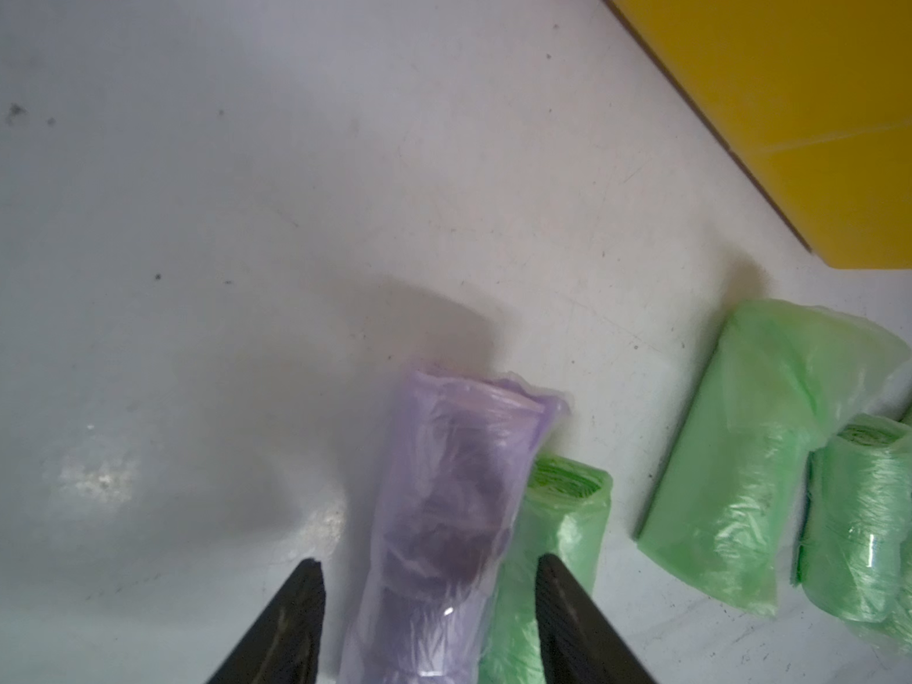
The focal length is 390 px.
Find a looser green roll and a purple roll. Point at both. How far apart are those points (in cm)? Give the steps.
Looser green roll: at (798, 369), depth: about 14.3 cm
Purple roll: at (469, 434), depth: about 9.6 cm
Offset in the image plane: about 12.7 cm
Depth offset = 14.3 - 9.6 = 4.7 cm
Total distance = sqrt(offset in the image plane^2 + depth offset^2) = sqrt(12.7^2 + 4.7^2) = 13.5 cm
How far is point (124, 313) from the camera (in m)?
0.086
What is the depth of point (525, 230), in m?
0.121
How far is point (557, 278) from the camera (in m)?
0.129
